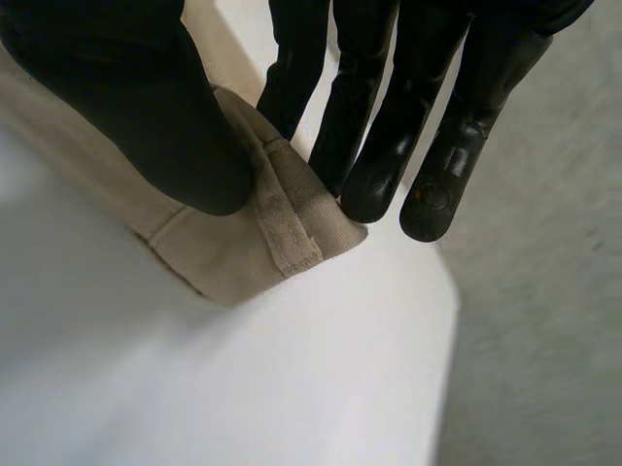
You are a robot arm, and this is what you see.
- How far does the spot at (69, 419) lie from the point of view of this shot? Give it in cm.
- 15.6 cm from the camera.
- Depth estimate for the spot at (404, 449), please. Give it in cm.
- Close to 34.4 cm.
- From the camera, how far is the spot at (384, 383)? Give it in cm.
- The camera is 35.5 cm from the spot at (384, 383).
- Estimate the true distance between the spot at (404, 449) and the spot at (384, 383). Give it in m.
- It comes to 0.060 m.
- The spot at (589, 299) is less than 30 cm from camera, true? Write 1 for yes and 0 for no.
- 0
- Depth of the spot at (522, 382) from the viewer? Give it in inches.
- Around 25.9 in.
